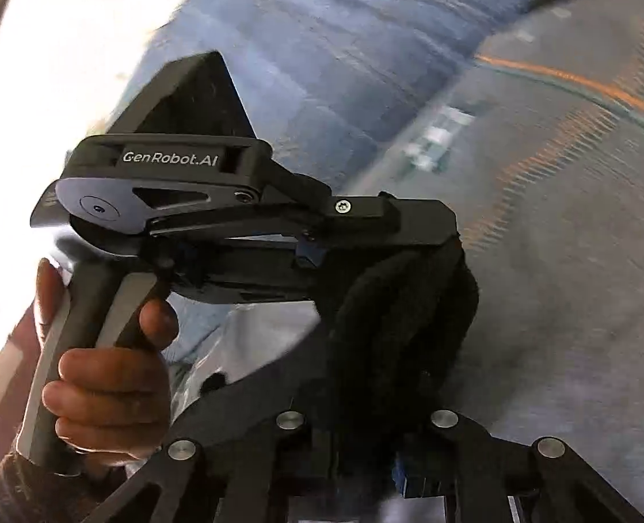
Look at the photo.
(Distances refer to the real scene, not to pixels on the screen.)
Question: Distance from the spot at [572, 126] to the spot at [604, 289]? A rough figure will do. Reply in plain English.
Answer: The spot at [604, 289] and the spot at [572, 126] sit about 90 millimeters from each other.

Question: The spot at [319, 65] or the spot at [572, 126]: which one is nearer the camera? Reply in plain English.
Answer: Between the spot at [319, 65] and the spot at [572, 126], the lens is nearest to the spot at [572, 126].

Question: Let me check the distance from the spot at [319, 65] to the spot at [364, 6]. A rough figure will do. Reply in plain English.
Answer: As the crow flies, the spot at [319, 65] to the spot at [364, 6] is 96 millimeters.

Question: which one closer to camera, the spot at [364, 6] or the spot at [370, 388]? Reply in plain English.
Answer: Of the spot at [364, 6] and the spot at [370, 388], the shallower in depth is the spot at [370, 388].

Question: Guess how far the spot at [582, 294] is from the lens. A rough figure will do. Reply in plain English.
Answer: From where the picture was taken, the spot at [582, 294] is about 95 millimeters away.

